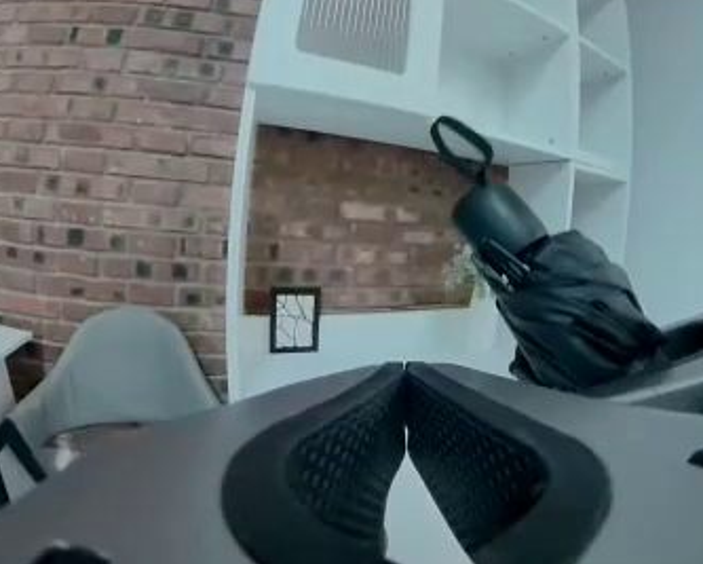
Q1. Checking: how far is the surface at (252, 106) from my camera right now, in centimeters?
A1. 40.9 centimeters

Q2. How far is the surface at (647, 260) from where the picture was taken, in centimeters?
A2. 92.3 centimeters

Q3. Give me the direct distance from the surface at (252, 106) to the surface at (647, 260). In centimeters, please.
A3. 138.3 centimeters

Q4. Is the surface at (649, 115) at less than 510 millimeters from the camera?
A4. no

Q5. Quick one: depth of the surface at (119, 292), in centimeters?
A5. 70.1 centimeters

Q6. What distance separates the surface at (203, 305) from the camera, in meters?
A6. 0.766 meters

